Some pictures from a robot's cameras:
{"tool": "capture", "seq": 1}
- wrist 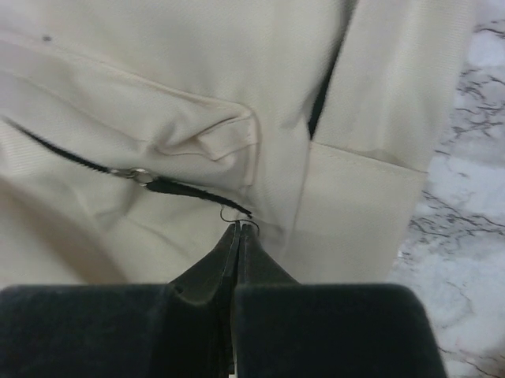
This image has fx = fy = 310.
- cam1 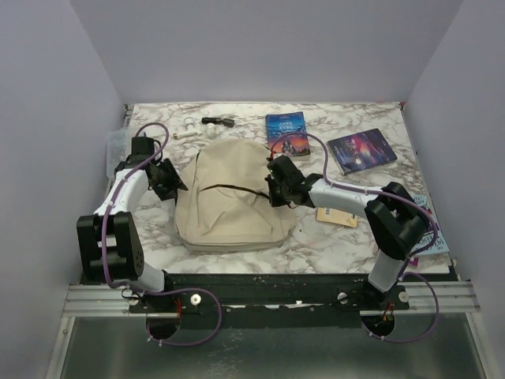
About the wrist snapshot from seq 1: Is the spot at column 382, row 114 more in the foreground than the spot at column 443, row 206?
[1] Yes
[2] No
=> 1
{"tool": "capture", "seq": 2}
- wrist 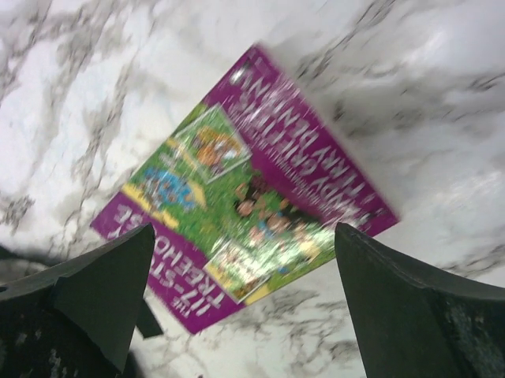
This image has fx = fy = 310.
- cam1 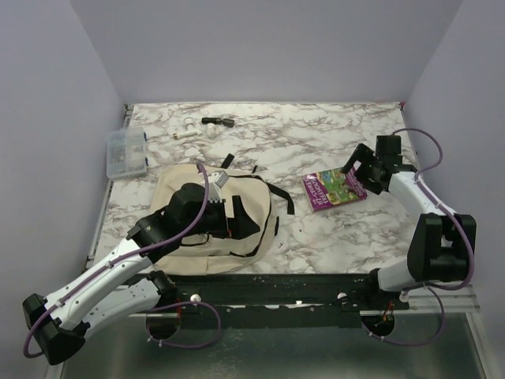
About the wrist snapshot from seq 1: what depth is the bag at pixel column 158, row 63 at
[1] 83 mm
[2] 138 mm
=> 2
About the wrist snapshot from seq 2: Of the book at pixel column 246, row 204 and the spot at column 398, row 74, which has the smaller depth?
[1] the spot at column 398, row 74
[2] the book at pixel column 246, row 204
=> 1
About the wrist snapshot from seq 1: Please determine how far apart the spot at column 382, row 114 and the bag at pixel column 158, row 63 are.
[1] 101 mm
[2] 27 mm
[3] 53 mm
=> 1
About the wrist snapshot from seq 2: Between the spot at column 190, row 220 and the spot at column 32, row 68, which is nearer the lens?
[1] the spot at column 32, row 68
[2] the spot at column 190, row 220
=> 2
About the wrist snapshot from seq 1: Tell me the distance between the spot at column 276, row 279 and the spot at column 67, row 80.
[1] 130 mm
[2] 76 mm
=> 1
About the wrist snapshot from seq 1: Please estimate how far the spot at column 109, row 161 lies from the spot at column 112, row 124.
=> 17 mm.
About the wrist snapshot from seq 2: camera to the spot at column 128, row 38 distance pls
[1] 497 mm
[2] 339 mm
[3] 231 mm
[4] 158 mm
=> 3
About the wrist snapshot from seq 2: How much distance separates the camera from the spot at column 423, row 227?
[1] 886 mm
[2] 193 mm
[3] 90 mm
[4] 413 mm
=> 2
